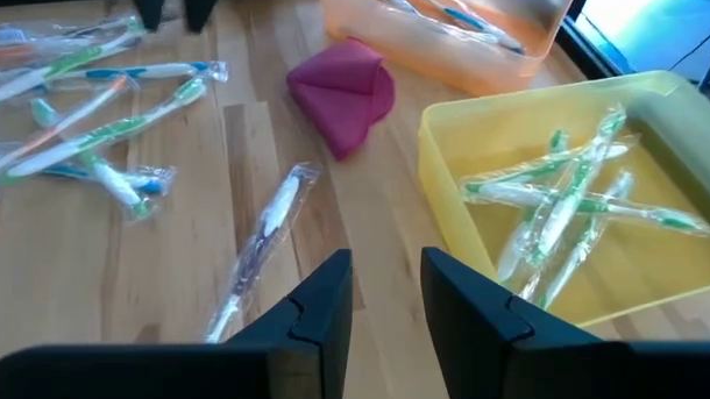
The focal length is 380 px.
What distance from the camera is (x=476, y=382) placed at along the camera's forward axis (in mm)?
69

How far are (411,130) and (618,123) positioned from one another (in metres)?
0.187

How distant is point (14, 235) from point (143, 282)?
11.6cm

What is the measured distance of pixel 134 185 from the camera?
314 mm

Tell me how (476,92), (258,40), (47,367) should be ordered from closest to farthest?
1. (47,367)
2. (476,92)
3. (258,40)

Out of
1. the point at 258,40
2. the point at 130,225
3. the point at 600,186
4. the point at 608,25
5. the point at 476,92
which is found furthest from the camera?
the point at 608,25

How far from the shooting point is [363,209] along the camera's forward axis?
1.056 ft

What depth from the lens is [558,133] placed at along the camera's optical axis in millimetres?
353

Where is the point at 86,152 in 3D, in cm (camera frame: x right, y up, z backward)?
(-23.4, 4.1, -32.5)

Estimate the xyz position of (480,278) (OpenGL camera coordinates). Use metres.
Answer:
(0.027, -0.017, -0.082)

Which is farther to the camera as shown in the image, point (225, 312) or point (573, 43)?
point (573, 43)

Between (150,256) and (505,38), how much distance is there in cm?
43.5

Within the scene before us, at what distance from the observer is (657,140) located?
0.362m

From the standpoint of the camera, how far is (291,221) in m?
0.312

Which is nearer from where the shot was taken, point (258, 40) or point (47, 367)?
point (47, 367)

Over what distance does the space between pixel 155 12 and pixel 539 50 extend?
377 millimetres

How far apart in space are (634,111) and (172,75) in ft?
1.557

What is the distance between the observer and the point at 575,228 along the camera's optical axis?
0.311 m

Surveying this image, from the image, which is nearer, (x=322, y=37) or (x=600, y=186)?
(x=600, y=186)

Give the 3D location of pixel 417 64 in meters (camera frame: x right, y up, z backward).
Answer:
(0.069, 0.150, -0.416)

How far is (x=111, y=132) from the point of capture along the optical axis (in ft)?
1.109

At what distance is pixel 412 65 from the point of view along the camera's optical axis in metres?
0.420

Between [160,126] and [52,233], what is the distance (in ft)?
0.419
